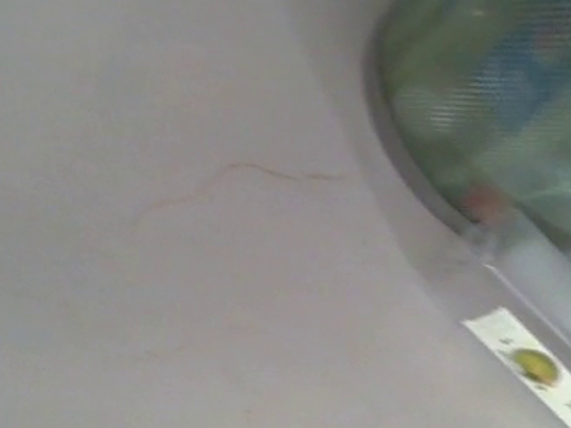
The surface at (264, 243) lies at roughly 35.3cm from the camera.
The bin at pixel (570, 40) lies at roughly 29.8cm from the camera.
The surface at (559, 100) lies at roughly 31.5cm from the camera.
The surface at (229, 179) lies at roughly 36.1cm from the camera.
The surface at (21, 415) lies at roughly 27.2cm from the camera.
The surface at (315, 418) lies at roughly 32.3cm from the camera.
